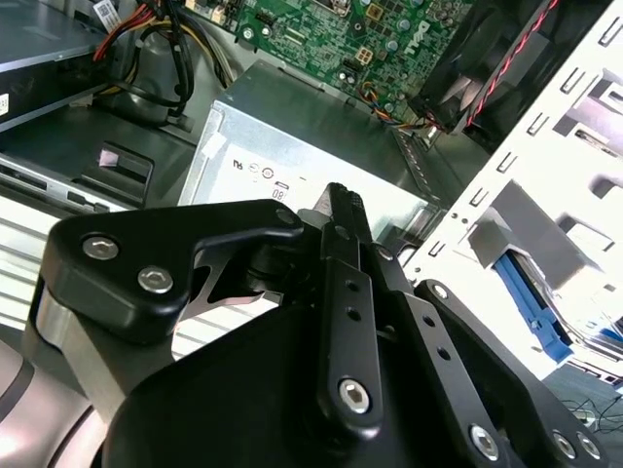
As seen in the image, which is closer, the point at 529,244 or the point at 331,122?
the point at 331,122

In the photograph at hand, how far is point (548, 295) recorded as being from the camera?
324 mm

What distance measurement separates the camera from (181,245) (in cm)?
8.5

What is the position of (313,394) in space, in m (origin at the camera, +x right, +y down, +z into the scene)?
(0.001, 0.027, 0.063)

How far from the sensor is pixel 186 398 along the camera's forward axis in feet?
0.195

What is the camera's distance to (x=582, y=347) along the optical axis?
285mm

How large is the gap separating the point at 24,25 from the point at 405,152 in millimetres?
275

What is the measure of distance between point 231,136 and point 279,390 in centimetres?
16.4

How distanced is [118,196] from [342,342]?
7.80 inches

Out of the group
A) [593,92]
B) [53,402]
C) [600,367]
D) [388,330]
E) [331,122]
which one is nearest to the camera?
[388,330]

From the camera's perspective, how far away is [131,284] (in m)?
0.070

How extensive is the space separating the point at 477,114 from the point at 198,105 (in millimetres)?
242

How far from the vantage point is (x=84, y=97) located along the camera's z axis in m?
0.312

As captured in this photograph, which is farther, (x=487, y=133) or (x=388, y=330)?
(x=487, y=133)

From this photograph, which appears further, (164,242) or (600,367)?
(600,367)

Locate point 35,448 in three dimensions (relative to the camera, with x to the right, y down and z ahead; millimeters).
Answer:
(-264, 207, 366)

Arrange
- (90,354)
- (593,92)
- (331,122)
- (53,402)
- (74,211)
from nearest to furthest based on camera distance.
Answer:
(90,354)
(74,211)
(331,122)
(593,92)
(53,402)

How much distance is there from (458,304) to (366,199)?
119mm

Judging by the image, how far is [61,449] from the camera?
1.236 feet

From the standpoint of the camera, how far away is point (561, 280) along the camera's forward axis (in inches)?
10.64

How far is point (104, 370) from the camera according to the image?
6.6cm

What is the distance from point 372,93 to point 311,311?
27.7 centimetres

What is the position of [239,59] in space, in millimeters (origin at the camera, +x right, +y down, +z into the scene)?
(-60, -146, 325)
